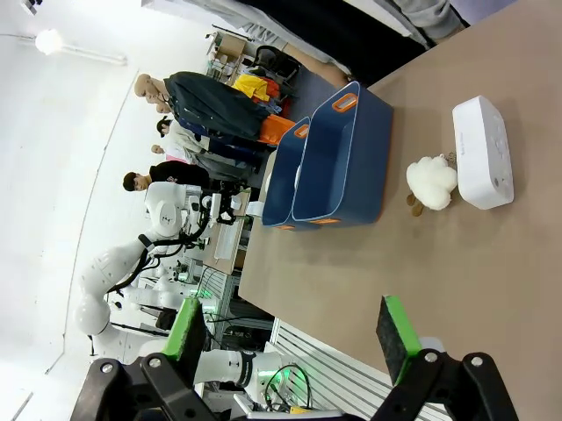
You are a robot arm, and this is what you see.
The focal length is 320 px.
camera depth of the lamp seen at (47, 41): 81.2 in
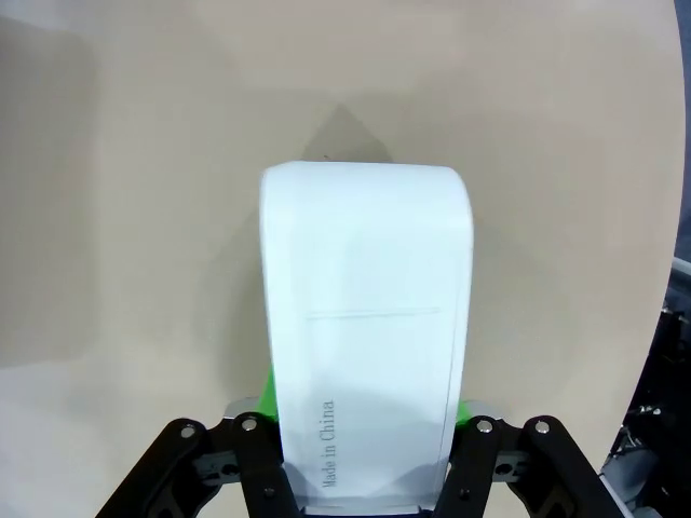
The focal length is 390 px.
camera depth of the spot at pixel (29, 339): 6.5 in
